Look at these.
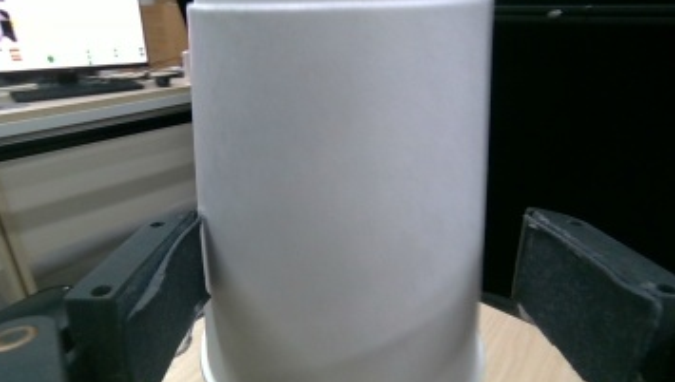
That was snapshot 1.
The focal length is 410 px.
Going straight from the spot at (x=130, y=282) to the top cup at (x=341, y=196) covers 39 millimeters.
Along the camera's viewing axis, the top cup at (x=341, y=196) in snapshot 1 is 74 millimeters out.
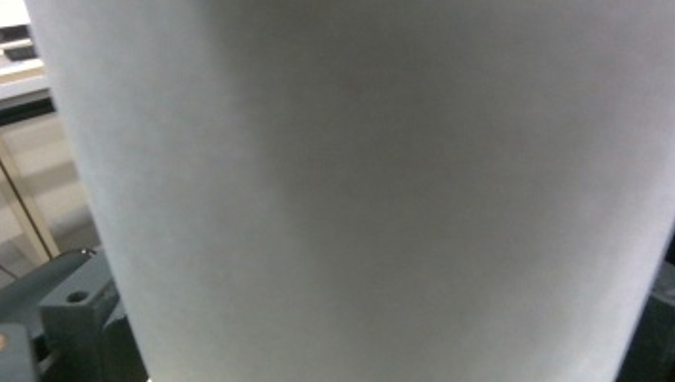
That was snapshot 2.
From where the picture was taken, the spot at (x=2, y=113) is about 855 millimeters away.
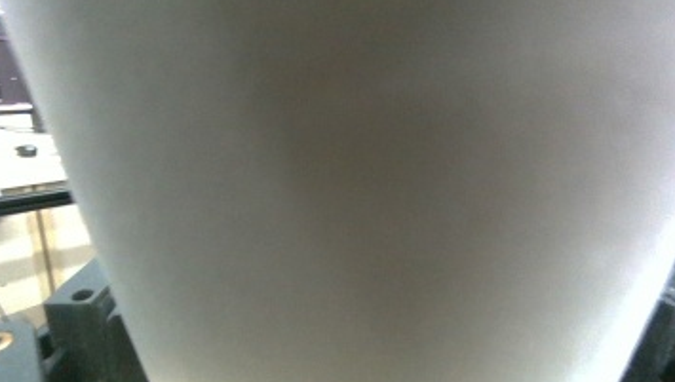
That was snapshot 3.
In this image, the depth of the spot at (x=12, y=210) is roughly 901 millimeters.
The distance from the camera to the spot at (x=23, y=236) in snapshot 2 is 1291 millimeters.
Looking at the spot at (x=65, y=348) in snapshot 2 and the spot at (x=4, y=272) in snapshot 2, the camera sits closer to the spot at (x=65, y=348) in snapshot 2.
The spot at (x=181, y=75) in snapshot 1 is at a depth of 1753 millimeters.
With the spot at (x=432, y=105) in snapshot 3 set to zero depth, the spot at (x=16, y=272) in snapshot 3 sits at 1214 millimeters.
